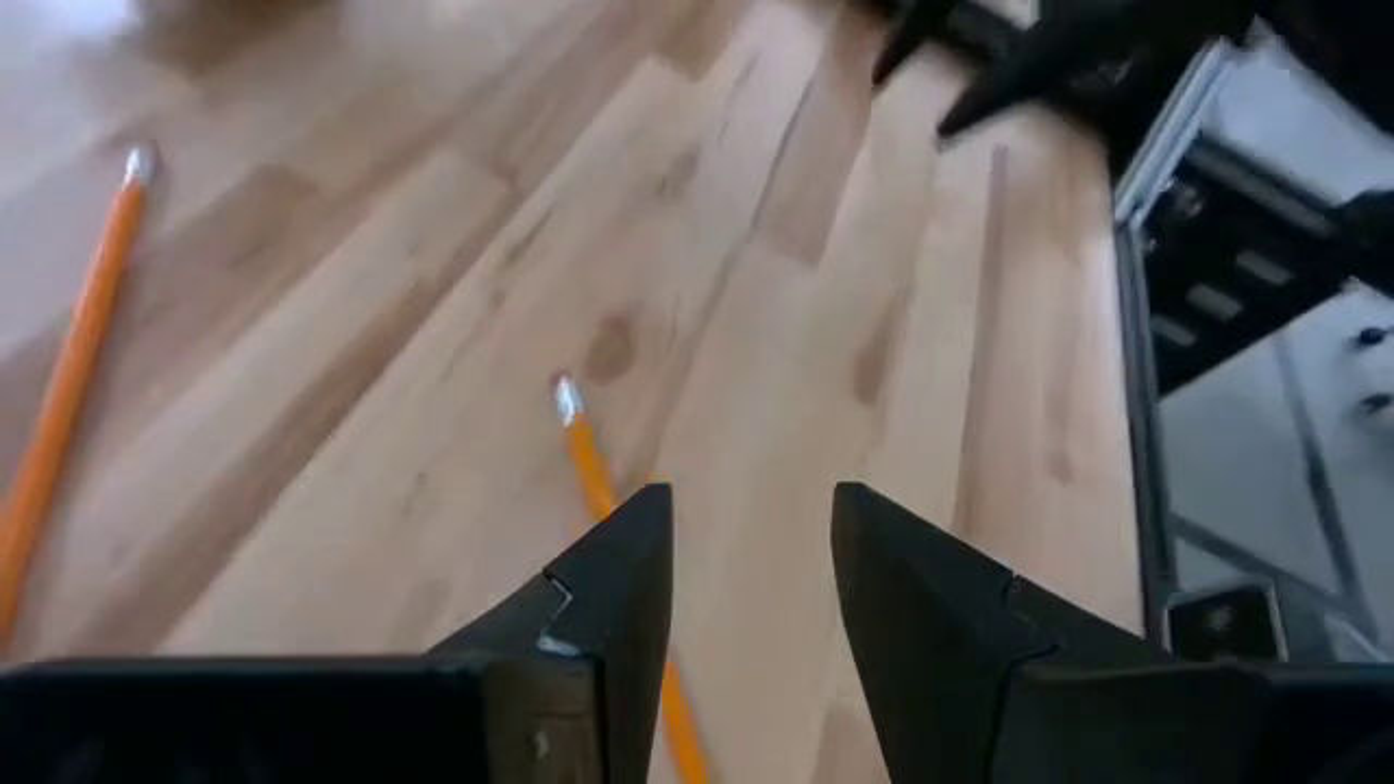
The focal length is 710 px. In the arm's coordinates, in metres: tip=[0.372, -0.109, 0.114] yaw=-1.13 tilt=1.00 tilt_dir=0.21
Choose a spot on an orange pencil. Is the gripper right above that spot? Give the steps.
Orange pencil: at (40, 464)
Where the gripper would land: (587, 700)
Gap right in the image ~ -0.158 m
Gap up in the image ~ 0.047 m
Image right, in the arm's axes = (cos(yaw), sin(yaw)) = (cos(-1.13), sin(-1.13)) = (0.427, -0.904)
Image up, in the arm's axes = (-sin(yaw), cos(yaw)) = (0.904, 0.427)
Move = gap right * image right + gap up * image up = -0.158 * (0.427, -0.904) + 0.047 * (0.904, 0.427) = (-0.025, 0.163) m
New position = tip + move = (0.372, -0.109) + (-0.025, 0.163) = (0.347, 0.054) m
Length of the move = sqrt((-0.025)**2 + 0.163**2) = 0.165 m
Lined up (within 0.02 m)? 0.165 >= 0.02, so no
